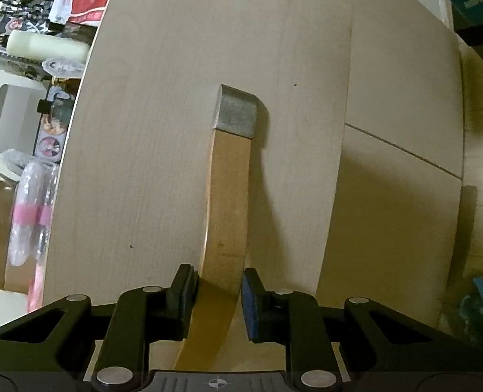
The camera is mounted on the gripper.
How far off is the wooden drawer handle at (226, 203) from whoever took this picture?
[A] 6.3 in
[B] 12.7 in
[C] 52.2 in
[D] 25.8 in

A

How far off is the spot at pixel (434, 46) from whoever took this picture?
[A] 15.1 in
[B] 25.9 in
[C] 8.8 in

B

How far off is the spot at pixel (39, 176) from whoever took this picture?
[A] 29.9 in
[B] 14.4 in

B

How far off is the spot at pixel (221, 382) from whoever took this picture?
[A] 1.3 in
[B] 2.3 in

B

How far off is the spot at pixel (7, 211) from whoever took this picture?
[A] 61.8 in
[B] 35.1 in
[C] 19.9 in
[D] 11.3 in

C

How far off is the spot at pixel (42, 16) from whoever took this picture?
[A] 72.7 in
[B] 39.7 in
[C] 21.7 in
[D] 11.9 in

C

